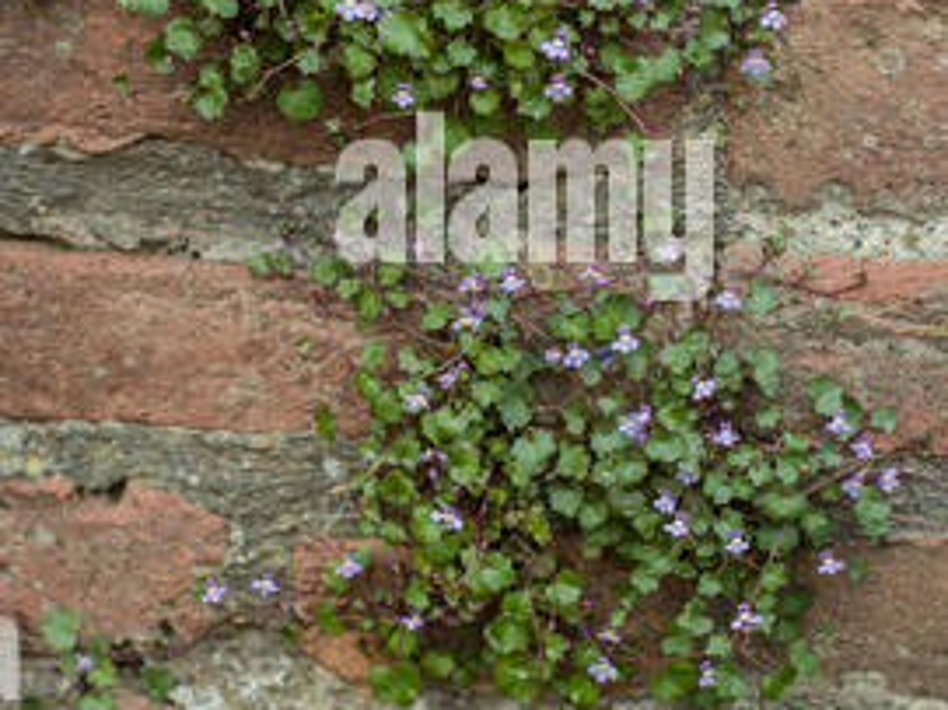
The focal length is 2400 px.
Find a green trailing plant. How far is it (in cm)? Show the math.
Pixel: (592, 501)
Edges: (355, 494), (886, 508)
Span in the image = sqrt((886 - 355)^2 + (508 - 494)^2) = 531 px
True span ≈ 12.4 cm
Depth = focal length * true span / span in the image = 2400 * 12.4 / 531 = 56.0 cm
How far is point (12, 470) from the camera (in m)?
0.58
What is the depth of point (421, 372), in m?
0.55
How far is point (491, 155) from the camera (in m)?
0.55
